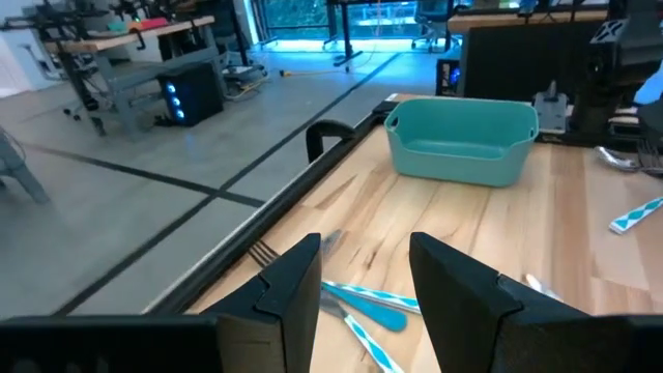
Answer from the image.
Right or left: which way to slide the gripper toward the light-blue handle @ (390, 317)?
right

